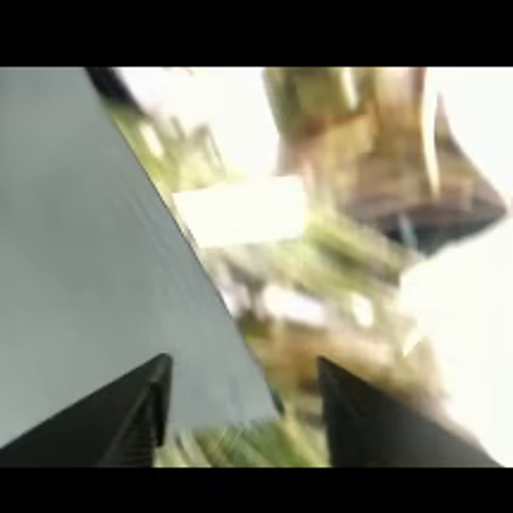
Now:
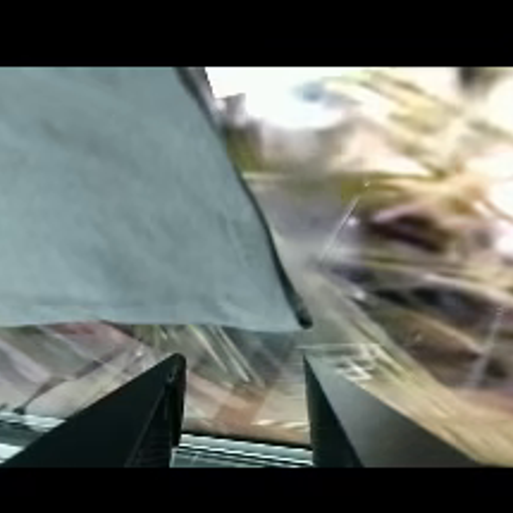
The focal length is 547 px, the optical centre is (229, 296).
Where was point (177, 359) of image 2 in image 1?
on the gripper
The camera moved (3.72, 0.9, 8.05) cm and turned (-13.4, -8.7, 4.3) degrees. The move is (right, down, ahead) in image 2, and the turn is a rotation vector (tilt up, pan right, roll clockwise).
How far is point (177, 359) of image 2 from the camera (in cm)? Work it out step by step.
Match in image 1: it moves with the camera, so can't triangulate
Depth by eye ~ 15.9 cm
